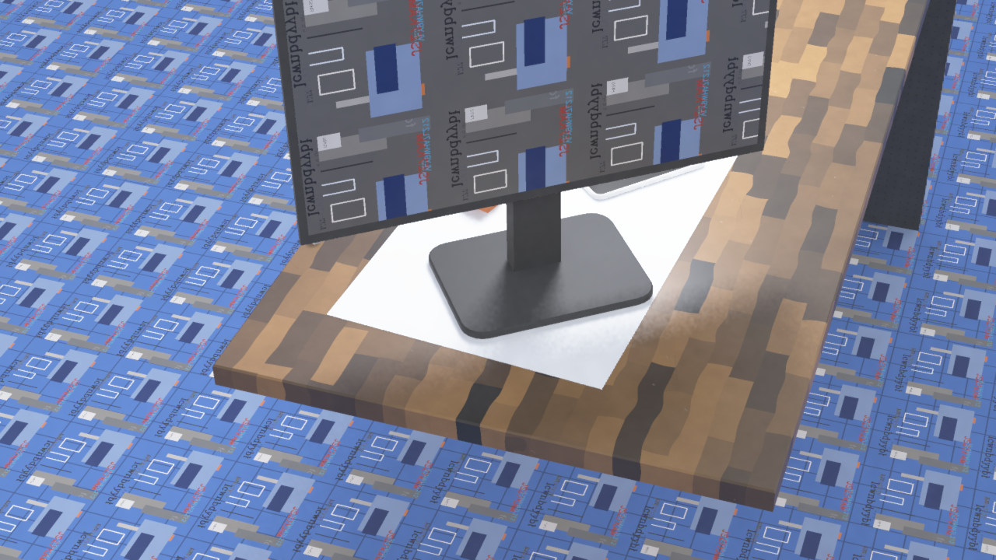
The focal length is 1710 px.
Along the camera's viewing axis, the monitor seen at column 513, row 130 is 176 cm out.
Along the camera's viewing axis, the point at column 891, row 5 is 236 cm out.
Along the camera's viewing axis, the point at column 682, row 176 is 205 cm out.
